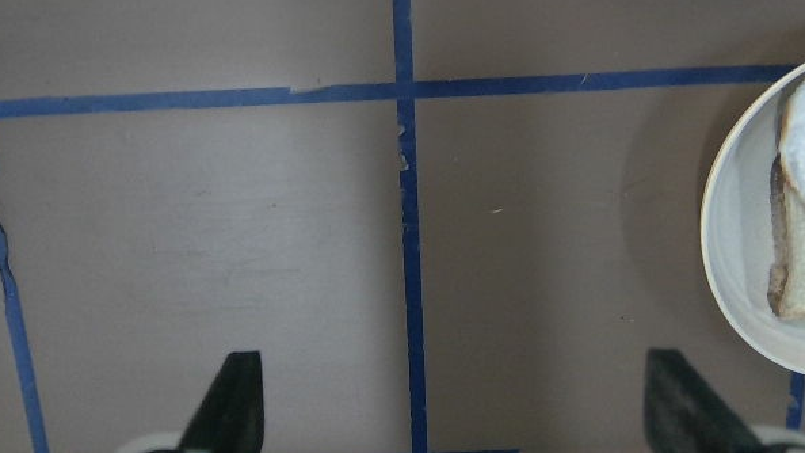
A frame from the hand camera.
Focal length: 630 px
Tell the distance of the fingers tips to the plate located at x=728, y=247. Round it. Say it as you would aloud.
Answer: Twenty-seven centimetres.
